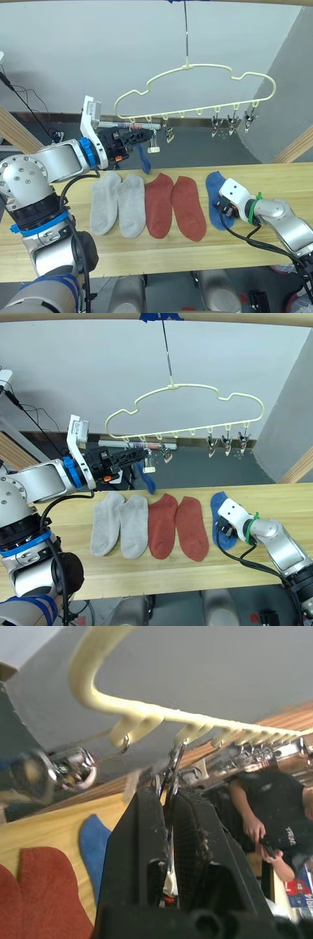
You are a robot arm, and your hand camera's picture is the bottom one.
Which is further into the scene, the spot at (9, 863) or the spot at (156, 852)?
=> spot at (9, 863)
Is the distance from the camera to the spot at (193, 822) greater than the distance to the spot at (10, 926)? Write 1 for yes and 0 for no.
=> 0
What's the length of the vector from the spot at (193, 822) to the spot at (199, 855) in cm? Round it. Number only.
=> 1
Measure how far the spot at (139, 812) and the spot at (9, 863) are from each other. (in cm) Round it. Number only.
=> 25
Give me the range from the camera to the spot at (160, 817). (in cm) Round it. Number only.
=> 7
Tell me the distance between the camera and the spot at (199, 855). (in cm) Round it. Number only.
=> 6
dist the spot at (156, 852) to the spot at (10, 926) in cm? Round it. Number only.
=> 25
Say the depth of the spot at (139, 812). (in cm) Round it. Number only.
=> 8
